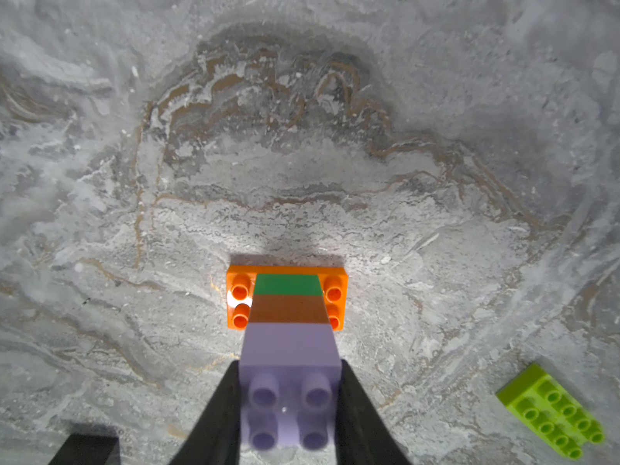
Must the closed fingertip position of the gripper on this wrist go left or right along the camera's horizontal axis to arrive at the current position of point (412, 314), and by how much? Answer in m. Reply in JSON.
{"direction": "right", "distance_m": 0.066}

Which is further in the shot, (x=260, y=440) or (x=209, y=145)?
(x=209, y=145)

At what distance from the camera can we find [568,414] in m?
0.174

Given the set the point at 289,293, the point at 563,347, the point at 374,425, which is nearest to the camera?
the point at 374,425

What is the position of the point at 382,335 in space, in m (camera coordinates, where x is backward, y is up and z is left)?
(-0.160, -0.057, -0.042)

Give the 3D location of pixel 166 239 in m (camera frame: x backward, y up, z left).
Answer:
(-0.130, -0.003, 0.075)

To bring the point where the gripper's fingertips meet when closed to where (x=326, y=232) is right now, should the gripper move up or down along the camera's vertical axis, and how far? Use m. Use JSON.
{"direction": "up", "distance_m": 0.049}

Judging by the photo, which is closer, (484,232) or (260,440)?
(260,440)

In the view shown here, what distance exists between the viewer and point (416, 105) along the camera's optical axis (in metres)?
0.126

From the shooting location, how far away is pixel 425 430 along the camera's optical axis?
186 millimetres

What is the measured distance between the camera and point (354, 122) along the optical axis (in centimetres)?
12.5

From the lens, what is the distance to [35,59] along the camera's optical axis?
103 mm

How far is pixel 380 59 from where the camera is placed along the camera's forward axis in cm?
12.0

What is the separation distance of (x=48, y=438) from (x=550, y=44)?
0.348m

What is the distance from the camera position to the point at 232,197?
12.8cm

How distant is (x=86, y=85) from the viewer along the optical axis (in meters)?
0.108

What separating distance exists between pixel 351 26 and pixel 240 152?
0.072 metres

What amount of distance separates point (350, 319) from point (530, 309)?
0.352 feet

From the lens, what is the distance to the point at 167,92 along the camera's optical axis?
11.3 centimetres

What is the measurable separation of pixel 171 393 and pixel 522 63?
0.821 feet

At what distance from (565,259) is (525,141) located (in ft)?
0.231

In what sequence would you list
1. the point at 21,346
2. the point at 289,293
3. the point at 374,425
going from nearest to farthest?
the point at 374,425
the point at 289,293
the point at 21,346

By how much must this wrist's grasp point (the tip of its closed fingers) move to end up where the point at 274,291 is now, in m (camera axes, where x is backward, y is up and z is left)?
(-0.021, 0.024, 0.010)

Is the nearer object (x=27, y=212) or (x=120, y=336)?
(x=27, y=212)

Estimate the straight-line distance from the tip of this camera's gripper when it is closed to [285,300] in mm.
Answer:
27

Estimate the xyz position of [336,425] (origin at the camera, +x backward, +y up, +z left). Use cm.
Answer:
(-8.3, -5.6, -0.8)

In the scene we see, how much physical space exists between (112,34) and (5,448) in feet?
0.802
